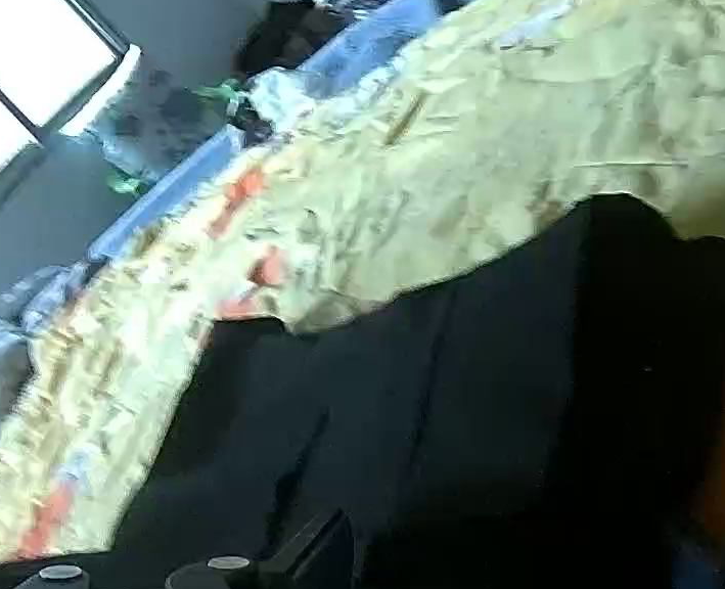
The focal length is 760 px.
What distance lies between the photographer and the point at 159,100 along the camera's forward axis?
2.655 meters

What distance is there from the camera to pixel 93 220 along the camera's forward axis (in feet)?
8.821

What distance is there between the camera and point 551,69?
0.423 metres

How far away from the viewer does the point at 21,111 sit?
8.620ft

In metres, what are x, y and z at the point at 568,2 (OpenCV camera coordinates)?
(0.141, -0.214, 0.512)

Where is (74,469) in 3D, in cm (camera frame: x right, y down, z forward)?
(-27.0, 15.3, 65.6)

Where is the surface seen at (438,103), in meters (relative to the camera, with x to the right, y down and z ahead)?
(0.054, -0.146, 0.570)

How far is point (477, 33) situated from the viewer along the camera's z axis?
67.3cm

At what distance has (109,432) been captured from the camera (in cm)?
63.9

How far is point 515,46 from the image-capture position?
521 millimetres

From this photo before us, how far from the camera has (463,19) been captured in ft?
2.637

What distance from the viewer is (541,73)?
0.431 metres
